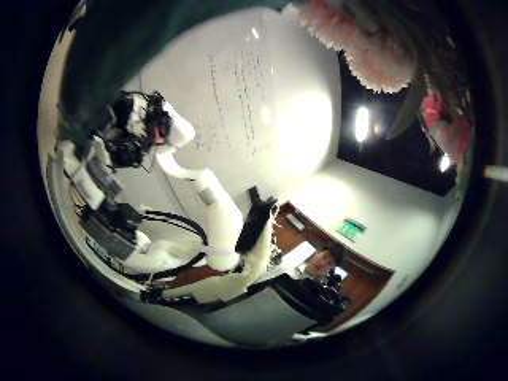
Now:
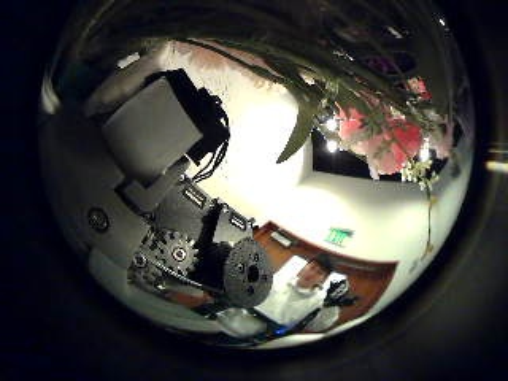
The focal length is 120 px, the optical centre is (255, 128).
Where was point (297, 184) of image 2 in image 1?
[319, 169]
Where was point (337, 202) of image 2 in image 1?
[356, 194]
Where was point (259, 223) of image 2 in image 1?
[278, 202]
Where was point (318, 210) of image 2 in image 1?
[336, 199]
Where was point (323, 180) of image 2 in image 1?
[345, 169]
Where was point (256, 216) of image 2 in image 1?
[275, 195]
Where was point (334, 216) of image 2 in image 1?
[350, 208]
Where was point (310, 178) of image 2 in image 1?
[333, 165]
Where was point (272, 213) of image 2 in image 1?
[292, 193]
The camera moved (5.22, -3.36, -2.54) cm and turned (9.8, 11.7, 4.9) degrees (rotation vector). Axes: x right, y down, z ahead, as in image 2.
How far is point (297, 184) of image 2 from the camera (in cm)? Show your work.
Same point in image 1: (319, 169)
Lens distortion: too large to triangulate
Estimated depth ≈ 203.1 cm
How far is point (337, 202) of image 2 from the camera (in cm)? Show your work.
Same point in image 1: (356, 194)
Lens distortion: too large to triangulate
Estimated depth ≈ 140.8 cm
